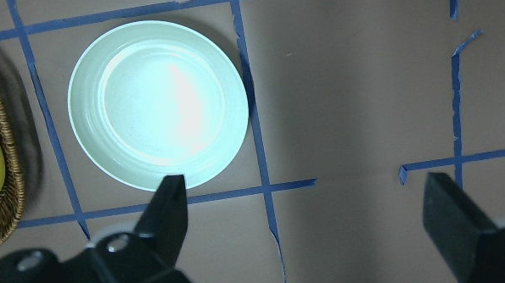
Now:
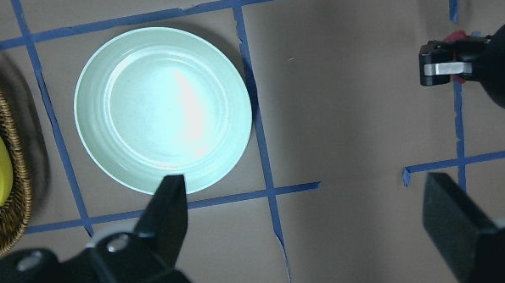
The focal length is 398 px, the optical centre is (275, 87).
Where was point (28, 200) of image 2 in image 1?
[21, 194]
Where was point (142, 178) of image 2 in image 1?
[136, 173]
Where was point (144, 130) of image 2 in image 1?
[139, 125]
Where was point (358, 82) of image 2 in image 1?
[356, 79]
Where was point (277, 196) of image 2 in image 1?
[272, 193]
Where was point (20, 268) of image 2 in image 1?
on the gripper
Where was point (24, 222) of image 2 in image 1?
[16, 217]
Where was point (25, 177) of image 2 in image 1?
[17, 171]
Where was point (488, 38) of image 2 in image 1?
moved
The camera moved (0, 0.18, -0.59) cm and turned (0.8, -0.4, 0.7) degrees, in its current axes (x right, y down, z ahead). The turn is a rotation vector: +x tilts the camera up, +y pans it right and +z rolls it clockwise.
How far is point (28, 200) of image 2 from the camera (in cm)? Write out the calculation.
Same point in image 1: (21, 194)
Lens distortion: small
Corrected for the turn = (21, 194) rotated by (-0.8, 0.4, -0.7) degrees = (25, 203)
Parallax in x = 25 - 28 = -3 px, too small to triangulate
Depth by eye ~ 45.3 cm
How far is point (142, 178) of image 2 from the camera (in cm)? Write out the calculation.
Same point in image 1: (136, 173)
Lens distortion: small
Corrected for the turn = (136, 173) rotated by (-0.8, 0.4, -0.7) degrees = (140, 180)
Parallax in x = 140 - 142 = -2 px, too small to triangulate
Depth by eye ~ 47.2 cm
